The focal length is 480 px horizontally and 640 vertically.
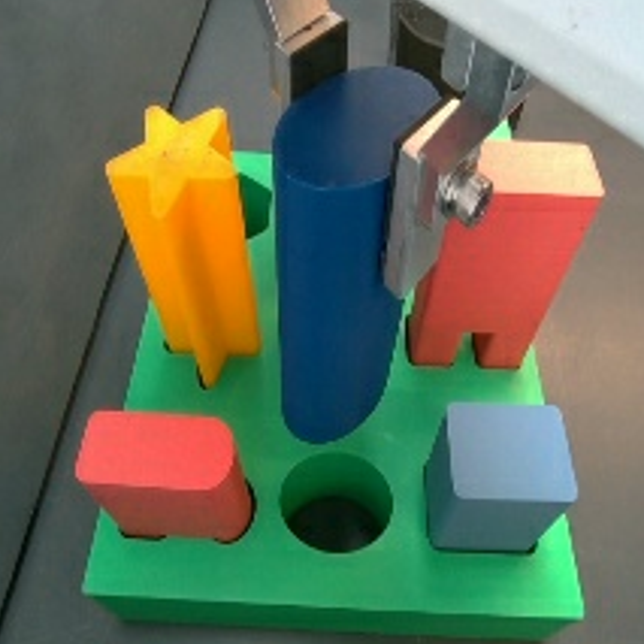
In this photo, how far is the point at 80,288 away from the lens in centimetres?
33.3

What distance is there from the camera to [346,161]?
117mm

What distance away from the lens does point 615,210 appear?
393mm

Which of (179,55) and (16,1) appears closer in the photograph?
(16,1)

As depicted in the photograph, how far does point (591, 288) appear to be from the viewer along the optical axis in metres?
0.357

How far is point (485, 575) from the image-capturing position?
0.722 feet

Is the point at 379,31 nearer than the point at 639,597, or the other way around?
the point at 639,597

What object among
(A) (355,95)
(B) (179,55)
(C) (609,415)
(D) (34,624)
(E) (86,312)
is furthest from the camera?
(B) (179,55)

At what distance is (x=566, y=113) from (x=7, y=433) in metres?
0.496

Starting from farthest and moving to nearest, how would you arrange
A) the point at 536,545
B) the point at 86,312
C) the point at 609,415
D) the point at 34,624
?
the point at 86,312, the point at 609,415, the point at 34,624, the point at 536,545

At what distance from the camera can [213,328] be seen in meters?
0.247

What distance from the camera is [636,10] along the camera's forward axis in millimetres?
51

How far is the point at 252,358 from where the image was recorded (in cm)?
27.1

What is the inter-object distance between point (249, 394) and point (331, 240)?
0.153 metres

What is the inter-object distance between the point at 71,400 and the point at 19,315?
51mm

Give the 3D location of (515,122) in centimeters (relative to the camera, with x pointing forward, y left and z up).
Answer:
(43.4, -18.0, 13.9)

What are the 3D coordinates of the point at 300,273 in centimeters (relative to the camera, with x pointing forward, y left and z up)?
(13.2, 0.6, 1.0)

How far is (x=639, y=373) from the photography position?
32.5 centimetres

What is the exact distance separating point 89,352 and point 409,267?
28.1 centimetres

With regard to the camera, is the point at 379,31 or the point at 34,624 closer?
the point at 34,624

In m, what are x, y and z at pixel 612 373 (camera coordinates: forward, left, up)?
(0.325, -0.201, -0.027)

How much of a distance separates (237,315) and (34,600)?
0.540ft

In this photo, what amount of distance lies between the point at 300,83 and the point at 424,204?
0.150ft
